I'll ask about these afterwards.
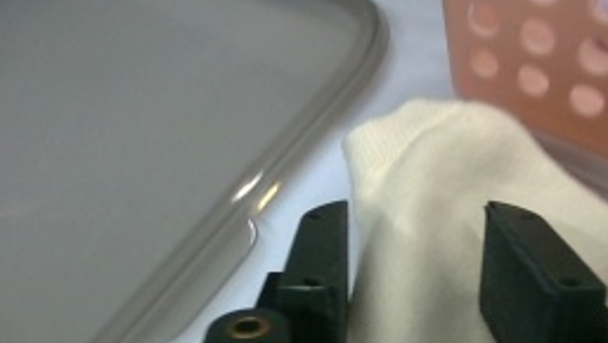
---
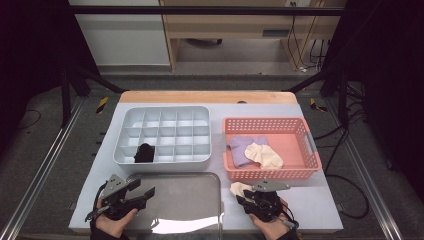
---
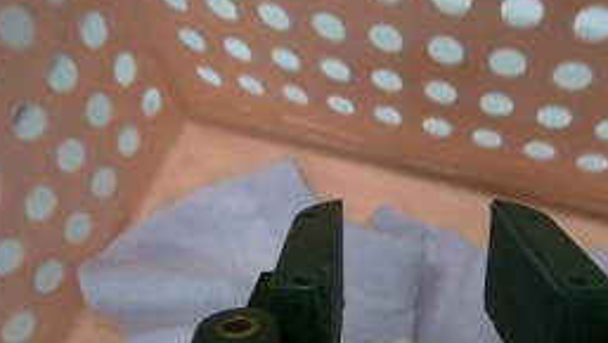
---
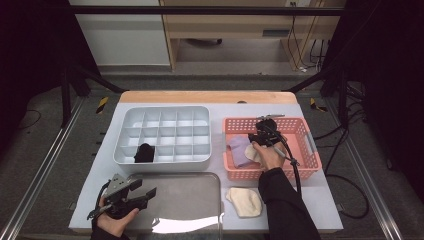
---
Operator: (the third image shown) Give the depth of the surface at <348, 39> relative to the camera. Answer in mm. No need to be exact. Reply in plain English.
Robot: Depth: 132 mm.
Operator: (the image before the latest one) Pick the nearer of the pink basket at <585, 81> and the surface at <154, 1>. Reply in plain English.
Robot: The nearer one is the pink basket at <585, 81>.
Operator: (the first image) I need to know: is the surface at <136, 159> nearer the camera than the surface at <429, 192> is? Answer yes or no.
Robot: no
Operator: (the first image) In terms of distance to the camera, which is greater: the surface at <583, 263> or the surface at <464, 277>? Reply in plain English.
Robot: The surface at <464, 277> is the farther one.
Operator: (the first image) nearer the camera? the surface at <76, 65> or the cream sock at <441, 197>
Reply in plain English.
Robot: The cream sock at <441, 197> is nearer the lens.
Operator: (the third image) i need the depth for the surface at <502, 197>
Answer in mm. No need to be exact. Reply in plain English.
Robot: Its depth is about 156 mm.
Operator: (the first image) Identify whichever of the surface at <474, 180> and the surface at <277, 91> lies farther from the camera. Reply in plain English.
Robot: It's the surface at <277, 91>.
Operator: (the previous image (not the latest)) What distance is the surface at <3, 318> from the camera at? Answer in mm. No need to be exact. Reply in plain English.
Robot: Maybe 137 mm.
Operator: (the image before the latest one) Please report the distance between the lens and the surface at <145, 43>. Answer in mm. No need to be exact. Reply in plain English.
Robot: Roughly 161 mm.
